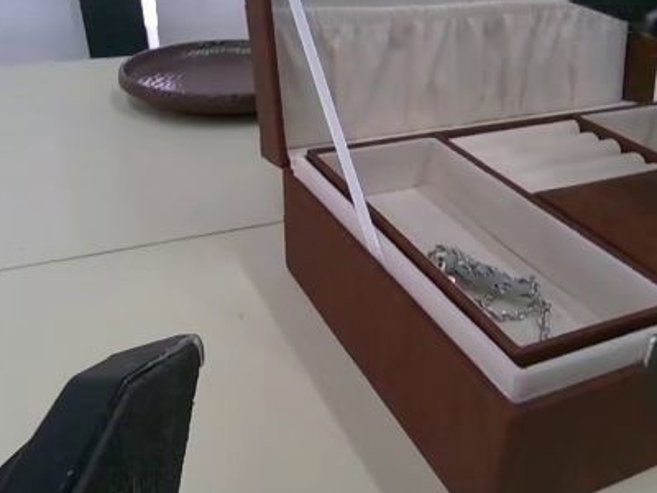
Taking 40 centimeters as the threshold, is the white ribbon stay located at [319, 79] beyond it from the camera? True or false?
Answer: false
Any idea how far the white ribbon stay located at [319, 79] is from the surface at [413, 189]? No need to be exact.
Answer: 9 centimeters or so.
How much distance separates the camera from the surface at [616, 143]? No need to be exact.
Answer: It's roughly 30 centimeters from the lens.
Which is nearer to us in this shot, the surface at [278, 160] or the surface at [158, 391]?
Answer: The surface at [158, 391].
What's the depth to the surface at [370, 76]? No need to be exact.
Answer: Looks like 31 centimeters.
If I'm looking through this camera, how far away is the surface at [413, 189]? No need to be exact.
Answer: Close to 31 centimeters.
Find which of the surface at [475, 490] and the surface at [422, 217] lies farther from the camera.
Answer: That's the surface at [422, 217].
